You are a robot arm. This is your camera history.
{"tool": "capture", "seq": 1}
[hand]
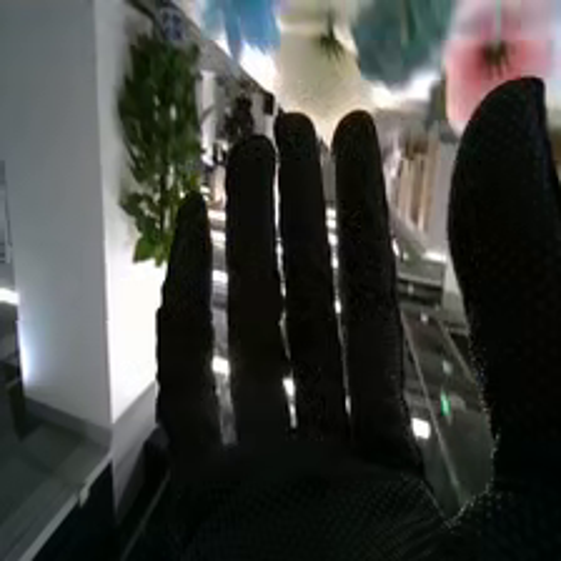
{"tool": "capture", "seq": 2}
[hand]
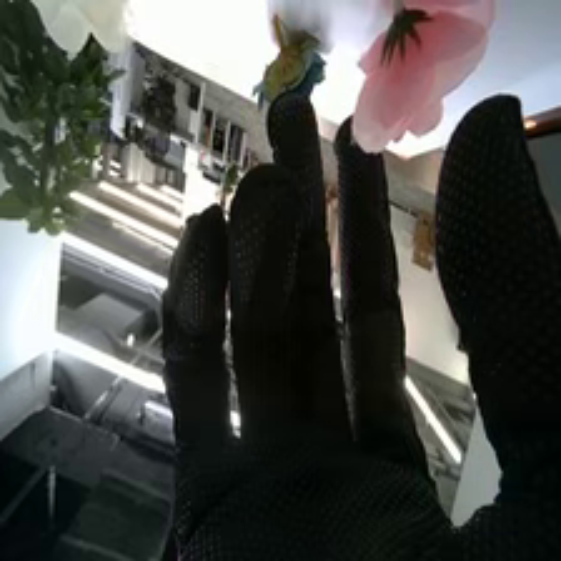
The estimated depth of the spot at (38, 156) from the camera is 2.41 m.
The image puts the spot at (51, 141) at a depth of 2.41 m.
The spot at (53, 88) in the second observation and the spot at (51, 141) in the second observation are 0.26 m apart.
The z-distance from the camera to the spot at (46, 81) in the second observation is 2.30 m.
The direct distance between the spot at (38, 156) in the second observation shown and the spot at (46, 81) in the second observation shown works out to 0.38 m.
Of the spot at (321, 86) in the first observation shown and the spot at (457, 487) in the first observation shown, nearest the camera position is the spot at (321, 86) in the first observation shown.
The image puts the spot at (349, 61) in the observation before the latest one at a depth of 0.17 m.
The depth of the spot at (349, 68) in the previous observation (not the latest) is 0.17 m.
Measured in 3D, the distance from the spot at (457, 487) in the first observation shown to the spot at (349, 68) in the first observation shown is 3.44 m.
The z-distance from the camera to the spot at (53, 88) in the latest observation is 2.32 m.
